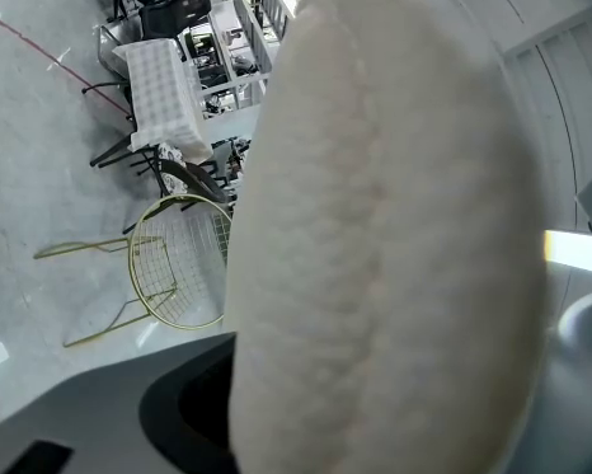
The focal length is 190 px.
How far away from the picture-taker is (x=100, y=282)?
2.001 feet

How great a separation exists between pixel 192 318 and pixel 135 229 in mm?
1407

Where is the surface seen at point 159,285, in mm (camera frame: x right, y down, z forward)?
(-982, 365, 1153)

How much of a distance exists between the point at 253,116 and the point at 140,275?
6.210ft

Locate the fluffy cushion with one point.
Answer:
[389, 239]

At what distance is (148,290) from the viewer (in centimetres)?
99.5

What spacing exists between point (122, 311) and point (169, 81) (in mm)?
1198

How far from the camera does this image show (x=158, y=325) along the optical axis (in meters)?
0.972

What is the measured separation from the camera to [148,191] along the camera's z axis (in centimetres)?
123.6

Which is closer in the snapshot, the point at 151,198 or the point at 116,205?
the point at 116,205

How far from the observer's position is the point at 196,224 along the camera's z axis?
1.971 meters

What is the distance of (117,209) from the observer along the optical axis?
32.94 inches

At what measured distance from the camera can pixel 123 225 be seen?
2.865ft

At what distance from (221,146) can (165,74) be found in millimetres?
989

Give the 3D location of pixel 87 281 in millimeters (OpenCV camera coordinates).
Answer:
(-900, 208, 528)

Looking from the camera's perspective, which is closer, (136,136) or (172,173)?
(136,136)

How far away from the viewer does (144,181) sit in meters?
1.193

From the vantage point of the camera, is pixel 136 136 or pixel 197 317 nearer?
pixel 136 136
